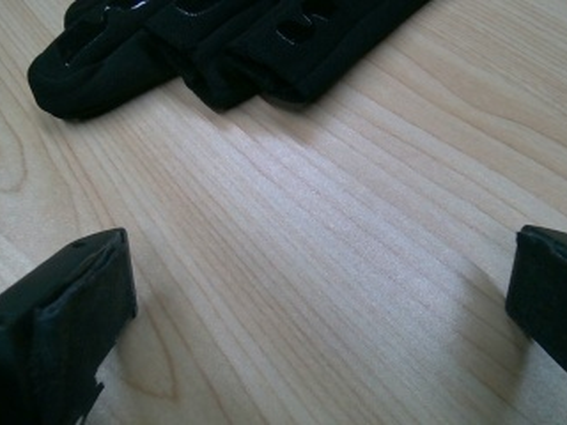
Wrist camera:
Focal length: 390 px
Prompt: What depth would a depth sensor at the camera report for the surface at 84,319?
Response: The surface at 84,319 has a depth from the camera of 6.6 cm.

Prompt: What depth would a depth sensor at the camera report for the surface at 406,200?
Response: The surface at 406,200 has a depth from the camera of 11.0 cm.

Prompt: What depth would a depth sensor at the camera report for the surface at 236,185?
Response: The surface at 236,185 has a depth from the camera of 11.2 cm.

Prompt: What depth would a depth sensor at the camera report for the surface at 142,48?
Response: The surface at 142,48 has a depth from the camera of 12.1 cm.

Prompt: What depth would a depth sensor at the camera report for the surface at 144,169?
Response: The surface at 144,169 has a depth from the camera of 11.4 cm.

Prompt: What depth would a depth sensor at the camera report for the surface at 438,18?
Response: The surface at 438,18 has a depth from the camera of 14.6 cm.

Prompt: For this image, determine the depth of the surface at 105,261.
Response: The surface at 105,261 appears at a camera distance of 7.3 cm.

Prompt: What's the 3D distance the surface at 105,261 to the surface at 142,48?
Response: Between the surface at 105,261 and the surface at 142,48, the distance is 7.9 cm.

